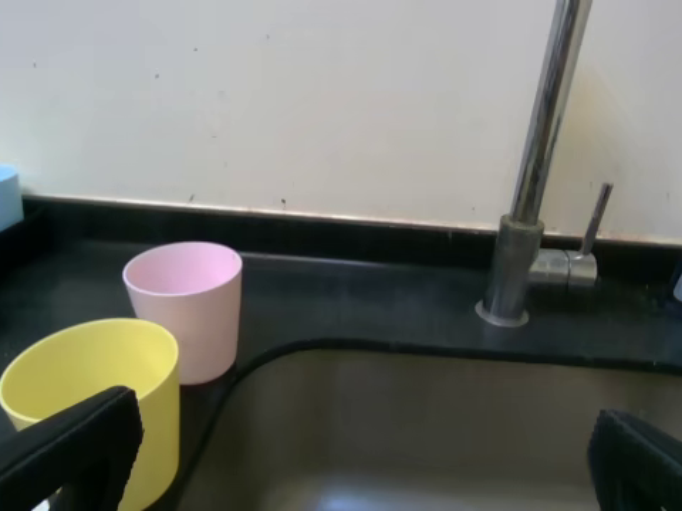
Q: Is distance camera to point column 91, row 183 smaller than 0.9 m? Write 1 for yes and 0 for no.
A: 1
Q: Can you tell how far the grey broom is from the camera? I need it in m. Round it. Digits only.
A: no grey broom in this image
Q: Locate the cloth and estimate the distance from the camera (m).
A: not in this picture
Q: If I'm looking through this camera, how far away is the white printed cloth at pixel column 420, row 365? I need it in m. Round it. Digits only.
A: not visible
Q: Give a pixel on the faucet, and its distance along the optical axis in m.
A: column 536, row 169, 0.37 m
